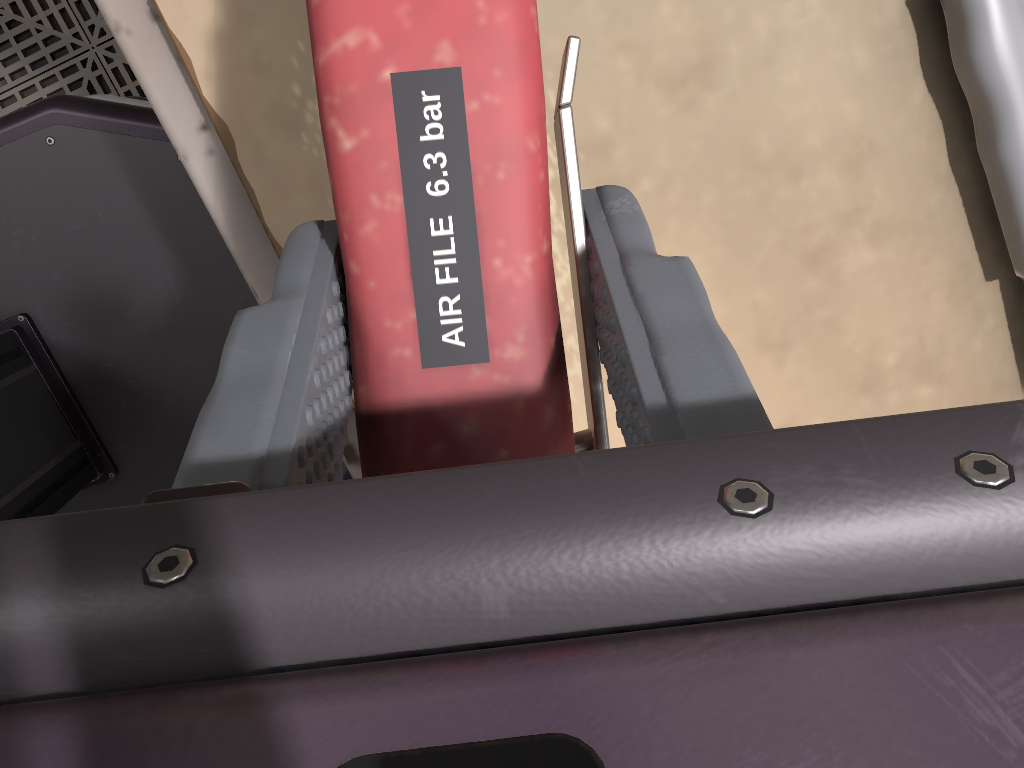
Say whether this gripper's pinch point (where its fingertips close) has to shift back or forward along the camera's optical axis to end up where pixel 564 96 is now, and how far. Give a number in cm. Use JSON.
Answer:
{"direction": "back", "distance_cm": 2.0}

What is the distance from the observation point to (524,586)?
67 mm

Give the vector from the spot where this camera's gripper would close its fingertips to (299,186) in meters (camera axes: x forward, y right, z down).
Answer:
(0.145, -0.069, -0.047)

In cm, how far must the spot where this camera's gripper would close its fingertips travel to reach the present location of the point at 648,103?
16.7

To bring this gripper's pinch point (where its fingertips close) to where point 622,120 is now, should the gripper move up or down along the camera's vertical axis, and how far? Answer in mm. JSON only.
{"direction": "up", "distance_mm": 69}

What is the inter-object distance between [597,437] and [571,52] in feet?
0.217

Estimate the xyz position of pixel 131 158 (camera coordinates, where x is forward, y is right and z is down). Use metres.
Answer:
(0.754, -0.344, -0.204)

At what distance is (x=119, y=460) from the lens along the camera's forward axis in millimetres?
842

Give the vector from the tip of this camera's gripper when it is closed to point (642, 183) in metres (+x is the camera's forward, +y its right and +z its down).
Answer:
(0.146, 0.057, -0.048)

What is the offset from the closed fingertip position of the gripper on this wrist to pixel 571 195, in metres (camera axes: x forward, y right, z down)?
(-0.018, 0.019, -0.006)

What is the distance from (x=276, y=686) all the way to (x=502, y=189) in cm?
8.9

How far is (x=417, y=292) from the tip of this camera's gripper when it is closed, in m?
0.032

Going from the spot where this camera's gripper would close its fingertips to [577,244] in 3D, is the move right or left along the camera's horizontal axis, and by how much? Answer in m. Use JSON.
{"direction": "right", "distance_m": 0.020}

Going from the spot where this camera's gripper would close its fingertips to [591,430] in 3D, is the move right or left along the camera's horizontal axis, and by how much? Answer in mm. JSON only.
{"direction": "right", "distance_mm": 23}

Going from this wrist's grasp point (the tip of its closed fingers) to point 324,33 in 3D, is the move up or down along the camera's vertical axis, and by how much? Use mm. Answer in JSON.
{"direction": "up", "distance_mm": 28}

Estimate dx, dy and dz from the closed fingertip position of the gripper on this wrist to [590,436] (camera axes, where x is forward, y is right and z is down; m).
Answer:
(-0.008, 0.023, 0.036)

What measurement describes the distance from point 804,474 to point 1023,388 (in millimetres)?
316

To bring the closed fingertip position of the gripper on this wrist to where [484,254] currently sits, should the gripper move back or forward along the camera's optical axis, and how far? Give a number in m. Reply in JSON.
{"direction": "back", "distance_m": 0.028}

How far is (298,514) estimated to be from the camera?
0.076 meters

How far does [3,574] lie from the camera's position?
7.4 cm
